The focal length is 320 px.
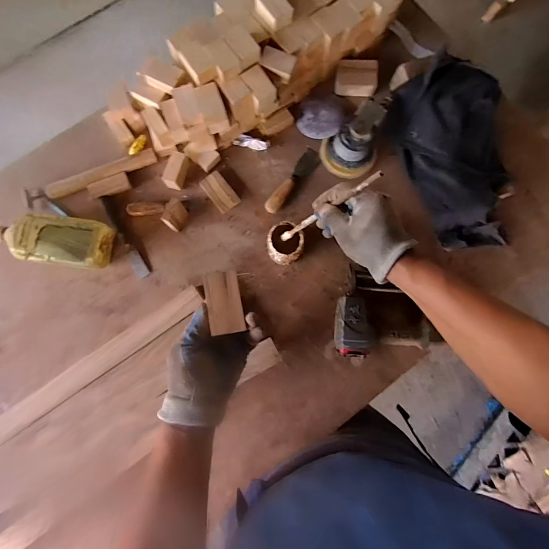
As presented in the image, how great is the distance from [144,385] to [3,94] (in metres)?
1.577

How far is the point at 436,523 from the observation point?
9.41 inches

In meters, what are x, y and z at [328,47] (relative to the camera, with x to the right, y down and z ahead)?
(0.104, -0.444, 0.609)

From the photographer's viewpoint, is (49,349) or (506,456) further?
(506,456)

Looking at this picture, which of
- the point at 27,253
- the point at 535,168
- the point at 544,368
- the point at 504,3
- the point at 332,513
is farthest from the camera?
the point at 504,3

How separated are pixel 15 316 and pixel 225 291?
0.485 metres

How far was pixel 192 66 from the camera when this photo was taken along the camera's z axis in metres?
0.551

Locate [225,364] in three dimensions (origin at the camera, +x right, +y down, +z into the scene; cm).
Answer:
(-6.5, 11.6, 41.3)

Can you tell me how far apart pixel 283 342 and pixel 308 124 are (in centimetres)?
46.3

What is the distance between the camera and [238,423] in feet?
1.960

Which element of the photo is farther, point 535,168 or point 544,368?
point 535,168

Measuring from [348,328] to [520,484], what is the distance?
1.109 meters

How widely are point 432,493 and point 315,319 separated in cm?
38.2

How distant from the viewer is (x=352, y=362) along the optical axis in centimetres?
62.1

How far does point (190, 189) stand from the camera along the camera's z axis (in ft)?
2.134

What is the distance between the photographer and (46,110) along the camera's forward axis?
1.433 metres

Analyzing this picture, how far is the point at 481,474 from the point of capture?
46.62 inches

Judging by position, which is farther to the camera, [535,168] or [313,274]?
[535,168]

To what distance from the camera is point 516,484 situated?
1162mm

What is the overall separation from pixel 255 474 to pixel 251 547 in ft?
1.060

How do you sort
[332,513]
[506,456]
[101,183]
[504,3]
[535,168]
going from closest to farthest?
[332,513]
[101,183]
[535,168]
[506,456]
[504,3]

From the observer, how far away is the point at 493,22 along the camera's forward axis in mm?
1483

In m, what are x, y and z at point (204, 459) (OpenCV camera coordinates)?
(-0.082, 0.214, 0.375)
